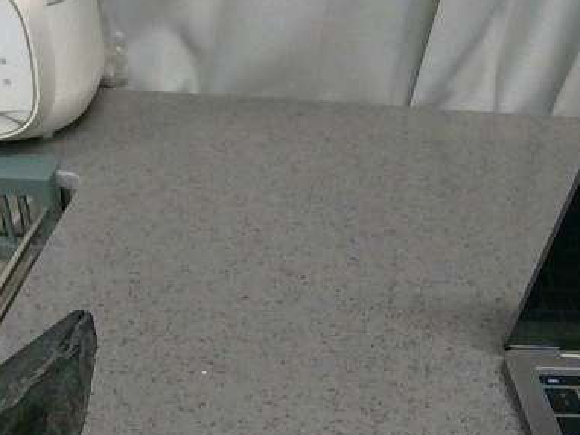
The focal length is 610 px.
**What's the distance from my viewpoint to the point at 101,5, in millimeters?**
Approx. 623 millimeters

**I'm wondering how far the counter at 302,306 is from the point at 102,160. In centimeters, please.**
Approx. 24.5 centimeters

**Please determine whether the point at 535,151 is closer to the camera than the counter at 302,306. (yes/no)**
No

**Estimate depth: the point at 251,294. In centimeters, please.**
Approx. 38.8 centimeters

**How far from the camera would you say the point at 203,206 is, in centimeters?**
Approx. 47.2 centimeters

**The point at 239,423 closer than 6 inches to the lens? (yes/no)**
No

